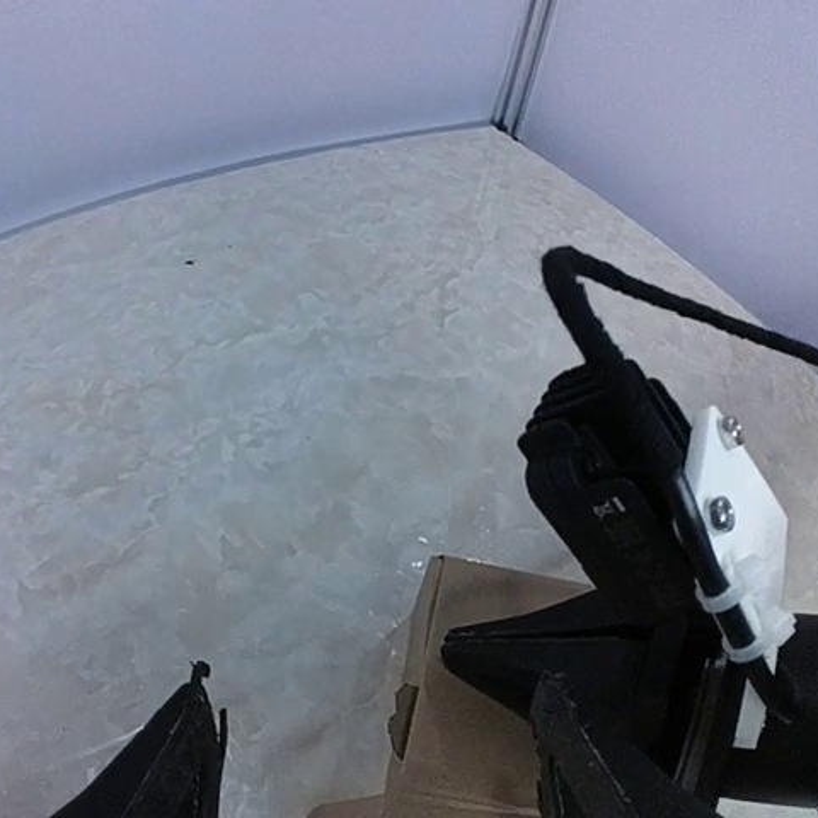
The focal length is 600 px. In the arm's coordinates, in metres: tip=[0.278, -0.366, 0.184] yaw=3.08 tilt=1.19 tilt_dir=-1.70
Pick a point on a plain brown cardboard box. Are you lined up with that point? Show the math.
Plain brown cardboard box: pixel (462, 762)
Spot straight below the gripper: (316, 795)
Offset right in the picture ≈ 0.041 m
Offset up in the picture ≈ 0.003 m
Picture right, in the arm's axes = (cos(yaw), sin(yaw)) = (cos(3.08), sin(3.08)) = (-0.998, 0.062)
Picture up, in the arm's axes = (-sin(yaw), cos(yaw)) = (-0.062, -0.998)
Move = offset right · picture right + offset up · picture up = 0.041 · (-0.998, 0.062) + 0.003 · (-0.062, -0.998) = (-0.041, 0.000) m
New position = tip + move = (0.278, -0.366) + (-0.041, 0.000) = (0.237, -0.366) m
Distance to move = √((-0.041)² + 0.000²) = 0.041 m
Lined up (within 0.02 m)? 0.041 ≥ 0.02, so no
